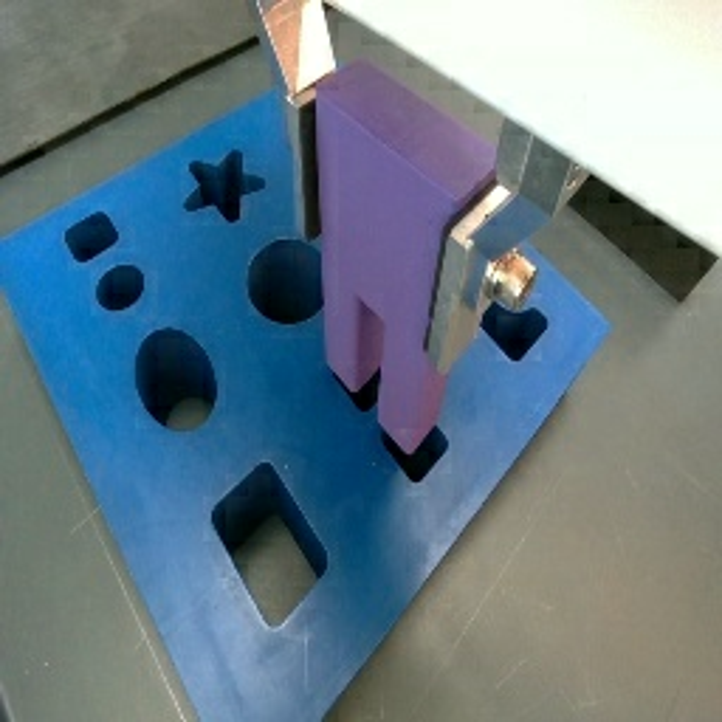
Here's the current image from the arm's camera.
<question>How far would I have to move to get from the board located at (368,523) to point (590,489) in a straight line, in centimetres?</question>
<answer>14.4 centimetres.</answer>
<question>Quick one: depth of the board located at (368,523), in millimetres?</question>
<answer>178 millimetres.</answer>
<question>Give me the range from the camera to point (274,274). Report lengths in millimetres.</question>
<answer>250 millimetres.</answer>
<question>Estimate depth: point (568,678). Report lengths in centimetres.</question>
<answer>20.5 centimetres.</answer>
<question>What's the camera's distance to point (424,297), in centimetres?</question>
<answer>13.4 centimetres.</answer>
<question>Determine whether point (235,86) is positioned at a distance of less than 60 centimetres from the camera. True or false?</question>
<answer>True.</answer>
